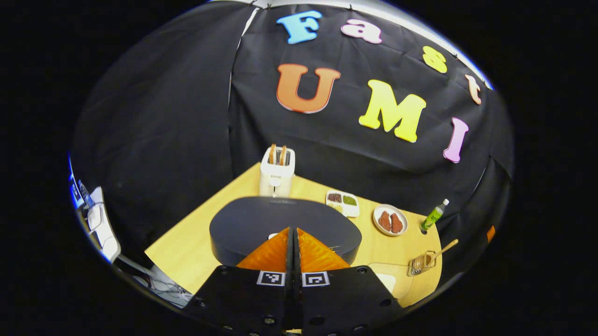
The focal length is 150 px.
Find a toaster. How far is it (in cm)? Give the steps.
Position in the image: (276, 173)
Edges: (260, 169), (294, 172)
Size in the image = √((294 - 260)² + (172 - 169)²) = 34 px
Actual size ≈ 11.4 cm
Depth = focal length · actual size / size in the image = 150 · 11.4 / 34 = 50.3 cm
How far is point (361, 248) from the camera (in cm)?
42.6
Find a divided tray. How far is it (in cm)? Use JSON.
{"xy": [342, 203], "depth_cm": 62.7}
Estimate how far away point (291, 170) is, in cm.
51.2
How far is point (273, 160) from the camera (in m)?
0.55
